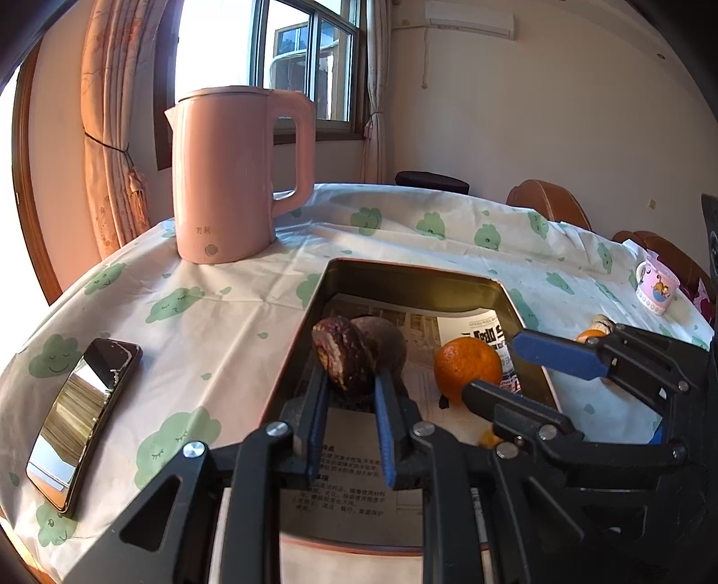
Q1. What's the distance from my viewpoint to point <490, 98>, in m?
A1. Around 1.623 m.

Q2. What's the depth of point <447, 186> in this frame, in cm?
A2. Around 179.9 cm.

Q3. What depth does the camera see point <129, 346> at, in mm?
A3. Around 172 mm.

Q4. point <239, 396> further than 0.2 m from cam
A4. No.

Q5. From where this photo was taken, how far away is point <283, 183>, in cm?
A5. Around 140.1 cm.

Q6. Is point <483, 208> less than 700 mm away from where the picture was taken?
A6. Yes.

